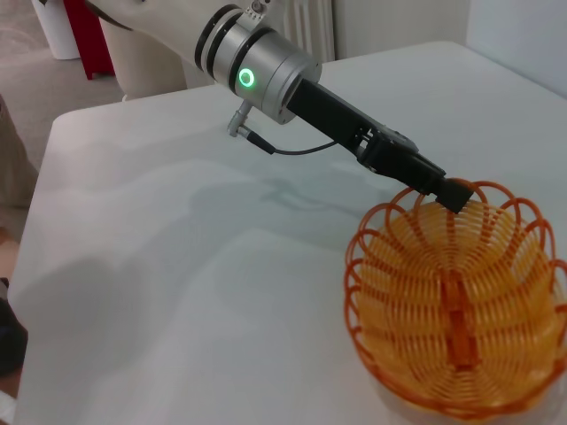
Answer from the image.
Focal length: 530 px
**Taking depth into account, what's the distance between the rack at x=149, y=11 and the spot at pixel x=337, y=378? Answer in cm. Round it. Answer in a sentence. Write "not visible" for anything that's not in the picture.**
not visible

